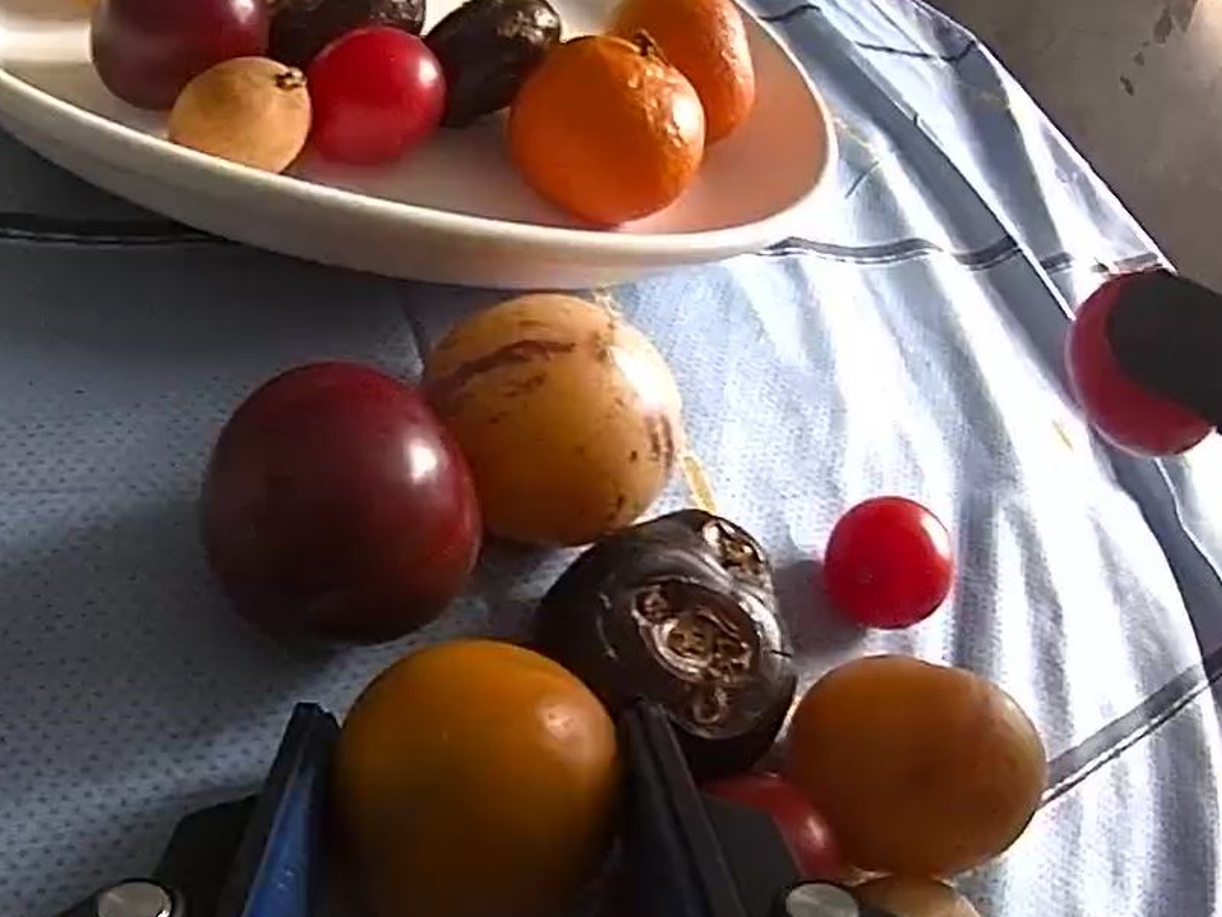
<question>Leave the leftmost of the two items and take the other. Which one gets taken, the dark red plum or the tan speckled fruit at (x=552, y=415)?
Options: the tan speckled fruit | the dark red plum</question>
<answer>the tan speckled fruit</answer>
<question>Cropping away the half of the image with the dark red plum, which half would be kept, left or right?
Options: right | left</question>
<answer>right</answer>
<question>From the camera's view, a person staring at the orange-yellow fruit at (x=474, y=809) hears 'look at the wrinkled dark fruit at (x=667, y=628)'. Which way do they turn, right or left?
Options: right | left</question>
<answer>right</answer>
<question>If you crop this photo from the bottom edge upward, is the orange-yellow fruit at (x=474, y=809) the last of the two to be cut away, compared with the dark red plum?
Options: no | yes</question>
<answer>no</answer>
<question>If you walked around to the far side and faced the camera, would the wrinkled dark fruit at (x=667, y=628) be on your right or left relative to the orange-yellow fruit at (x=474, y=809)?
Options: right | left</question>
<answer>left</answer>
<question>Looking at this photo, which side of the tan speckled fruit at (x=552, y=415) holds the small red tomato at (x=888, y=557), right or left?
Options: right | left</question>
<answer>right</answer>
